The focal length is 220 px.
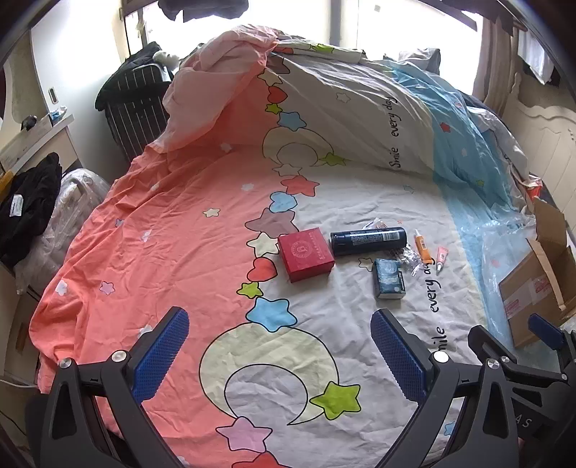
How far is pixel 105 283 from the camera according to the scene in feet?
1.053

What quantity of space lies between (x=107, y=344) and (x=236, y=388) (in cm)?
23.1

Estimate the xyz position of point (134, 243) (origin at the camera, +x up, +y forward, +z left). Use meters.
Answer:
(0.005, 0.377, 0.290)

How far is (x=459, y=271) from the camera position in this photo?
13.09 inches

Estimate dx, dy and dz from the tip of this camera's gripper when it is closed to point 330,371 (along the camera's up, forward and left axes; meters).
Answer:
(-0.131, 0.123, -0.067)

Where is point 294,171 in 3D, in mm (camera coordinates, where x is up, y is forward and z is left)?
(179, 514, -36)

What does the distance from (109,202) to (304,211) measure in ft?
1.534

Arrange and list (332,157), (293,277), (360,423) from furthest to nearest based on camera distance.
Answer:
(332,157) → (293,277) → (360,423)

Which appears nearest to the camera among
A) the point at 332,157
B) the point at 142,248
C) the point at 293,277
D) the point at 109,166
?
the point at 293,277

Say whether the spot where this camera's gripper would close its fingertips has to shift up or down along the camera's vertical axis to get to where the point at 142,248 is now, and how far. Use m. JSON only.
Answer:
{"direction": "up", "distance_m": 0.029}

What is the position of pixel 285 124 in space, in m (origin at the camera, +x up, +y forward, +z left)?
(0.296, 0.485, -0.015)

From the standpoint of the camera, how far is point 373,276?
33.5 centimetres

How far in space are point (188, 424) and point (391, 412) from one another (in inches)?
10.75

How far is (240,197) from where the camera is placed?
45.5 cm

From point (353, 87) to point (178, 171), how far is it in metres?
0.485

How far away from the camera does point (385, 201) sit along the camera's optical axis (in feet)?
1.470

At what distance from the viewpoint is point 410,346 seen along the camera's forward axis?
7.2cm

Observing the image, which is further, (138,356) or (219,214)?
(219,214)

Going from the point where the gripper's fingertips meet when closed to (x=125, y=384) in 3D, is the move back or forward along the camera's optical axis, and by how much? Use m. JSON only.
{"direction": "back", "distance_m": 0.080}

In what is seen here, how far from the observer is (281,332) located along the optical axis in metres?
0.290

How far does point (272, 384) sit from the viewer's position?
0.247m

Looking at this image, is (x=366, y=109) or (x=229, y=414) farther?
(x=366, y=109)

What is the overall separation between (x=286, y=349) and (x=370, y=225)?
0.276 meters

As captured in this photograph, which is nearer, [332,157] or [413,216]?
[413,216]

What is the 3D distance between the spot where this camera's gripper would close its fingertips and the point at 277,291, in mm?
200

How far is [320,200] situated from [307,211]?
0.044m

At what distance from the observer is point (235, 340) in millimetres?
283
